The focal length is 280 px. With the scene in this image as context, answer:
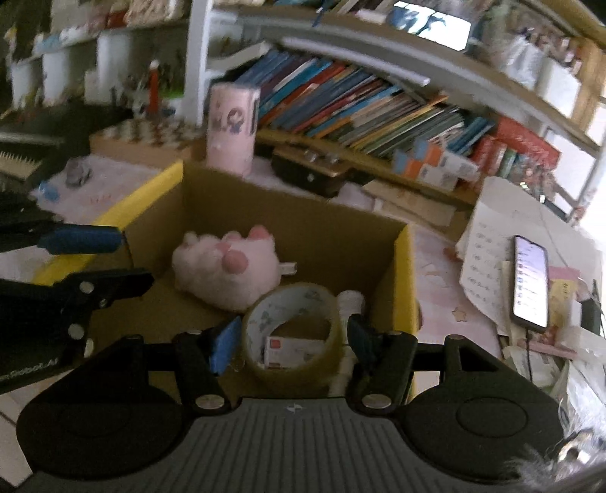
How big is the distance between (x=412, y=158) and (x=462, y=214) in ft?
0.530

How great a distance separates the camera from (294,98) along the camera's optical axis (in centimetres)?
56.4

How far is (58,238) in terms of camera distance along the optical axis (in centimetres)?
13.2

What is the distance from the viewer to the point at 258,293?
24.0cm

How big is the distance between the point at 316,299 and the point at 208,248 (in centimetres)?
10.6

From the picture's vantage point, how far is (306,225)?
0.269m

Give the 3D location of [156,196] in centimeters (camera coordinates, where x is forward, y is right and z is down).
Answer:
(24.2, -12.8, -5.2)

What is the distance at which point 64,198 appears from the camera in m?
0.376

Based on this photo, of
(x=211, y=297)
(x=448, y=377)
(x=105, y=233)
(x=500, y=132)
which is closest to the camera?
(x=448, y=377)

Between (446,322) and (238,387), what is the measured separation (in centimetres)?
26.0

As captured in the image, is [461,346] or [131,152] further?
[131,152]

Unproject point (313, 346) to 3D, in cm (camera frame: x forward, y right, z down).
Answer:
(24.8, 1.9, 8.6)

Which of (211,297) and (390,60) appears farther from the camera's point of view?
(390,60)

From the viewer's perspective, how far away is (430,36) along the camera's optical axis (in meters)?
0.362

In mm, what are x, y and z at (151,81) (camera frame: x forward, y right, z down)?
(538, -344, -417)

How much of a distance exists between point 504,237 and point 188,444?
0.498 metres

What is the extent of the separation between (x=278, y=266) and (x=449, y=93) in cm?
55.6

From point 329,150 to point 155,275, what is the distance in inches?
17.43

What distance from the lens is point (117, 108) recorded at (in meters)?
0.585

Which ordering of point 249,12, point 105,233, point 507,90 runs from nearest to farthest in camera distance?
1. point 105,233
2. point 507,90
3. point 249,12

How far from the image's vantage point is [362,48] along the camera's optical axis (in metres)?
0.519

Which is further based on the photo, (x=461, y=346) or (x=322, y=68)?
(x=322, y=68)

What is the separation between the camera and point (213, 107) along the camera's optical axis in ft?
1.346
